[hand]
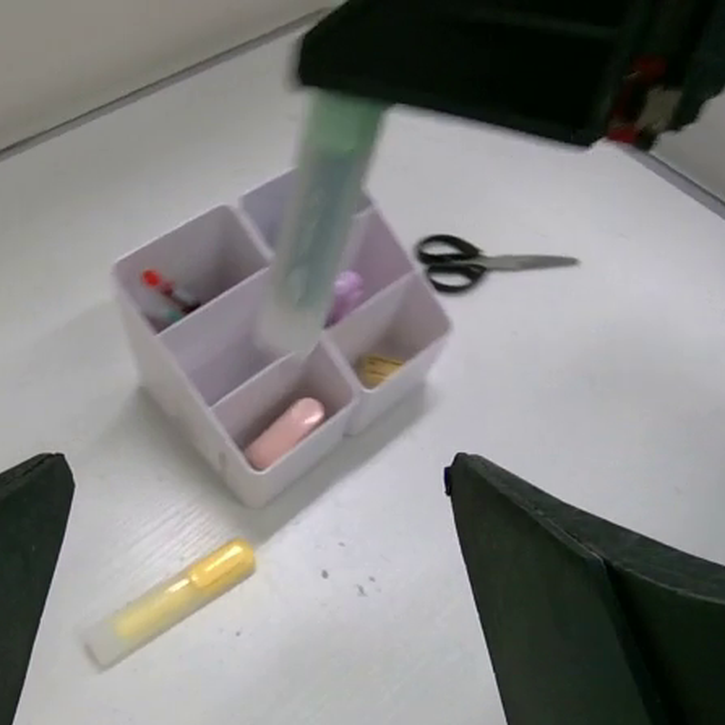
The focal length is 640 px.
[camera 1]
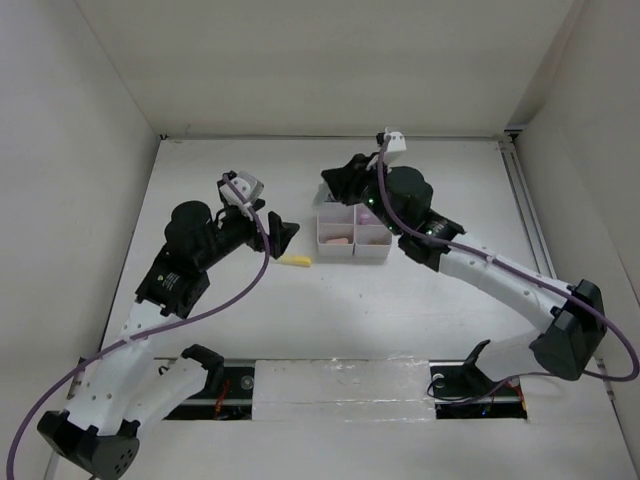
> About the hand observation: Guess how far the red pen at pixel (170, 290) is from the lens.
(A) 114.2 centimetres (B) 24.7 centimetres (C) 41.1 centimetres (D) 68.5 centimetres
(C) 41.1 centimetres
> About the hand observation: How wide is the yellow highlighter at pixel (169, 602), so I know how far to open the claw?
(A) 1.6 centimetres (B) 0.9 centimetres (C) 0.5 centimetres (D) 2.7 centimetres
(D) 2.7 centimetres
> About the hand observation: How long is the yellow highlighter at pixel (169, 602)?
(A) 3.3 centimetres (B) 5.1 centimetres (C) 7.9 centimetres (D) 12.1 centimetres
(D) 12.1 centimetres
